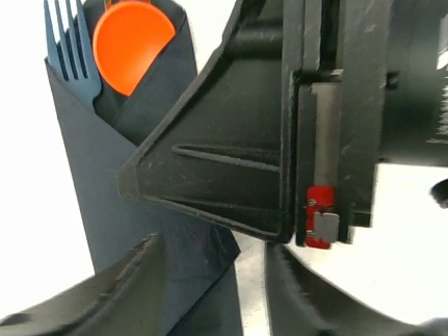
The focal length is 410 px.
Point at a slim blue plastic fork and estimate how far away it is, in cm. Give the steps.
Position in the image: (73, 63)
Endpoints: (47, 59), (90, 48)
Apparent size = sqrt((90 - 47)**2 + (59 - 48)**2) = 44 px
Real size ~ 2.2 cm
Distance = focal length * real size / apparent size = 410 * 2.2 / 44 = 20.5 cm
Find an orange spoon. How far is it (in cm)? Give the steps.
Position in the image: (133, 30)
Endpoints: (94, 28), (169, 41)
Apparent size = sqrt((169 - 94)**2 + (41 - 28)**2) = 76 px
Real size ~ 3.5 cm
Distance = focal length * real size / apparent size = 410 * 3.5 / 76 = 18.9 cm
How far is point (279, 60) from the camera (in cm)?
12.2
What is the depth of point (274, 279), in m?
0.11
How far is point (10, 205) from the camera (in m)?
0.21
